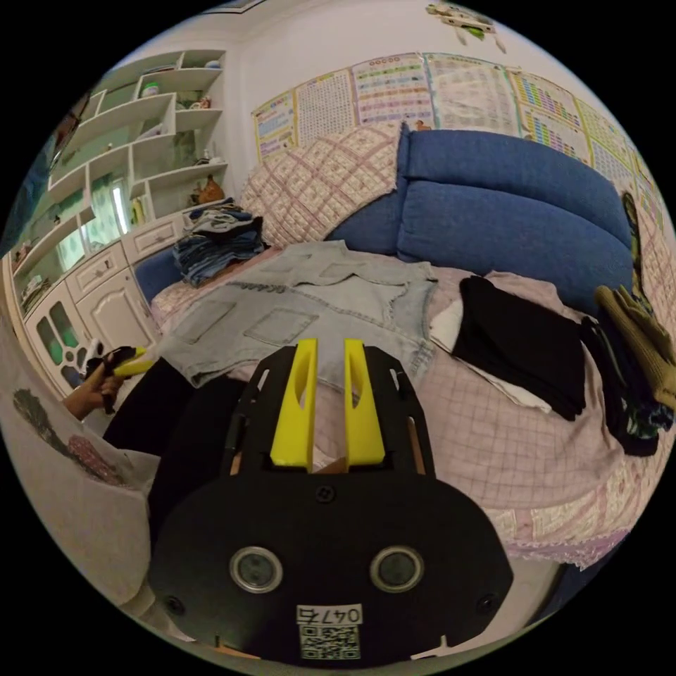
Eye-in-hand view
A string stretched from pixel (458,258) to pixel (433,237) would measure 13.3 cm.
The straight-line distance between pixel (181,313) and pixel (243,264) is 50.9 cm.
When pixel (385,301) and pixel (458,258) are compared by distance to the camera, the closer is pixel (385,301).
